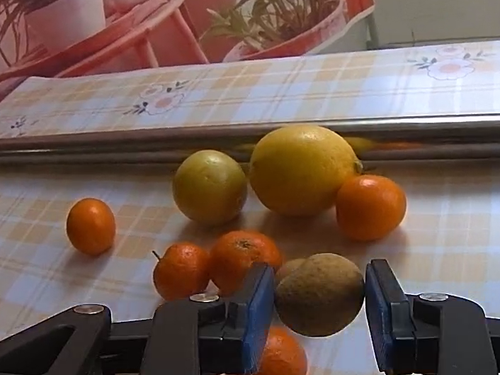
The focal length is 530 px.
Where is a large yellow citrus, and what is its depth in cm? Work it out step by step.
Position in the image: (298, 168)
Edges: (267, 206), (331, 131)
Apparent span = √((331 - 267)² + (206 - 131)²) = 99 px
True span ≈ 5.7 cm
Depth = focal length · true span / apparent span = 530 · 5.7 / 99 = 30.5 cm
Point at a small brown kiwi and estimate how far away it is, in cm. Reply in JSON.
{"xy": [321, 293], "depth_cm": 13.5}
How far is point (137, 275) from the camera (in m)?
0.31
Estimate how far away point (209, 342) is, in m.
0.09
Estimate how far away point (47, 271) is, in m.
0.33
